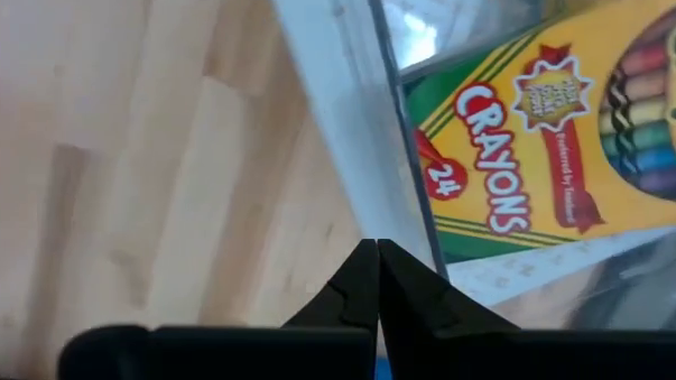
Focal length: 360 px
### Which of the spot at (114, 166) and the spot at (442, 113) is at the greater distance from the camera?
spot at (114, 166)

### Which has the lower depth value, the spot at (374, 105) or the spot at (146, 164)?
spot at (374, 105)

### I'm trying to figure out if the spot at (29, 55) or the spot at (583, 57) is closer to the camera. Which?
spot at (583, 57)

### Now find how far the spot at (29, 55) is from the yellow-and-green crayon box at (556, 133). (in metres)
0.340

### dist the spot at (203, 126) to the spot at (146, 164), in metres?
0.055

